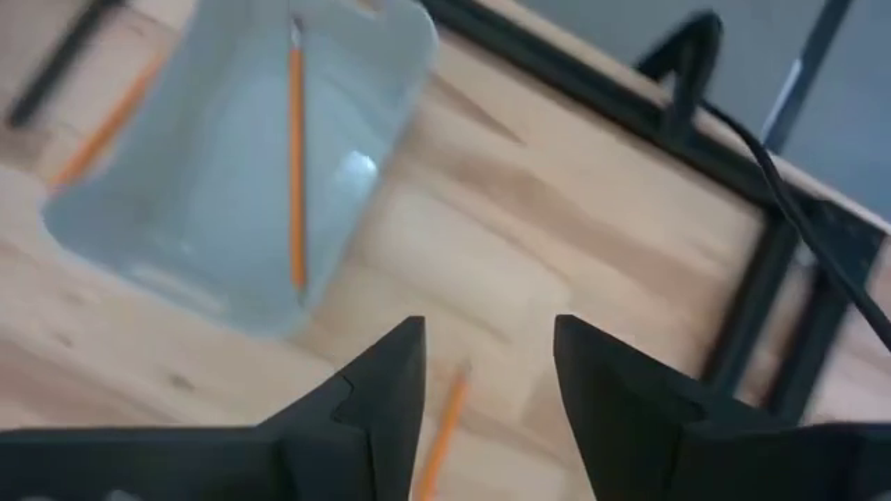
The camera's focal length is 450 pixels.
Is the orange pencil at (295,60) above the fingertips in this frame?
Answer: yes
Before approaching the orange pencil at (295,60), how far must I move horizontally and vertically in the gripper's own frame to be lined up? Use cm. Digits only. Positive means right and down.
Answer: [-11.3, -7.1]
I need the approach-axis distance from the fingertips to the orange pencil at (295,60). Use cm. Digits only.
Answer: 23.6
